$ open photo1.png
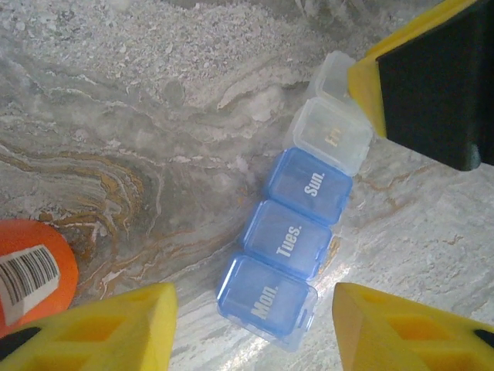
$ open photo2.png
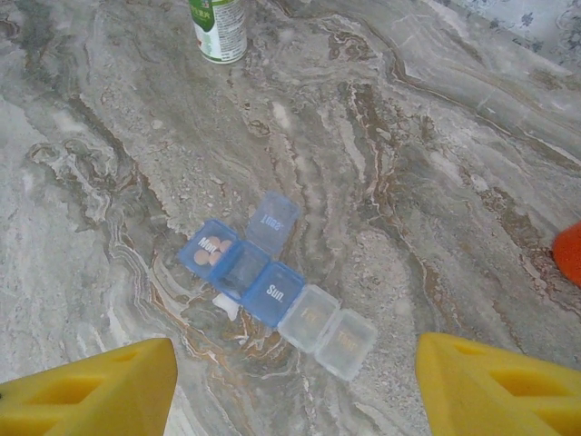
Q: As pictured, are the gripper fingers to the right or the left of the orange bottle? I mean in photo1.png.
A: right
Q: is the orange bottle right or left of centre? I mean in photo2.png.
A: right
